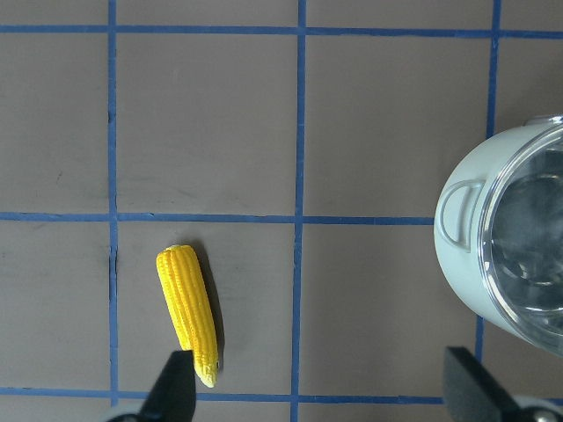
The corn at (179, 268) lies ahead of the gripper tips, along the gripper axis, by 32.4 centimetres.
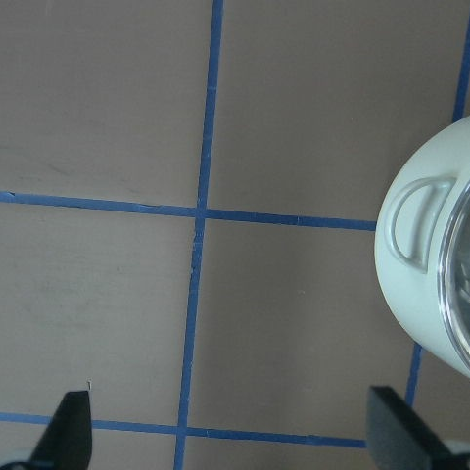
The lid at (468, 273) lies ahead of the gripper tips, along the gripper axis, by 26.3 centimetres.
